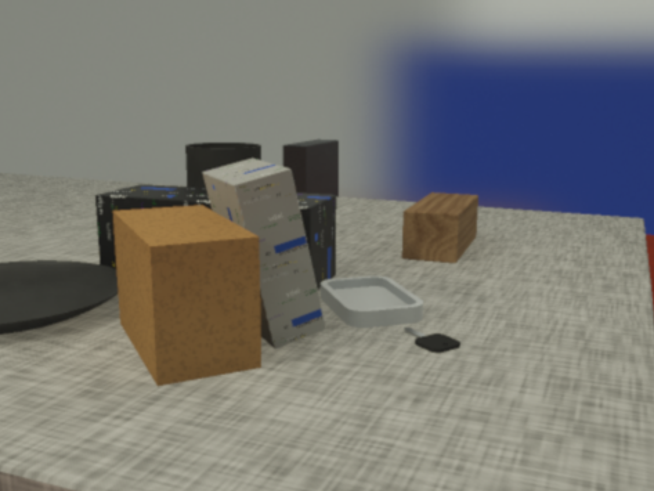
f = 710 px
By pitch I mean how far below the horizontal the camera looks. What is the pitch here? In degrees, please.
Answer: 13 deg
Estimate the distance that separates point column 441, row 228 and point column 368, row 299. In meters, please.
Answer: 0.168m
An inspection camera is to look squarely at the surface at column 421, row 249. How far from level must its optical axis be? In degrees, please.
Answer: 0 deg
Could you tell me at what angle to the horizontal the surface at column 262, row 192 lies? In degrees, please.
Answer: 90 deg
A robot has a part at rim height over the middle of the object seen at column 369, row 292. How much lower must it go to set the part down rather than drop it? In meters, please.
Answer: 0.008m
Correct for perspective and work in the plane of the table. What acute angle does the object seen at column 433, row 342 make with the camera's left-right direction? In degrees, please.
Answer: 57 deg
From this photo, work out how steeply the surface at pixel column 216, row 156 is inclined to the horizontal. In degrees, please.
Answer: 90 deg
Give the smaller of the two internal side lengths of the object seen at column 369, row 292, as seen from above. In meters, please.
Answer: 0.052m
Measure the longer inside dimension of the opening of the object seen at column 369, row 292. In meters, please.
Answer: 0.082m
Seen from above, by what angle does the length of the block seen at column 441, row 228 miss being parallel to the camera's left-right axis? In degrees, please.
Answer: 70 deg
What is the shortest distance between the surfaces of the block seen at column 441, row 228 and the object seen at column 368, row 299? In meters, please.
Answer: 0.118m
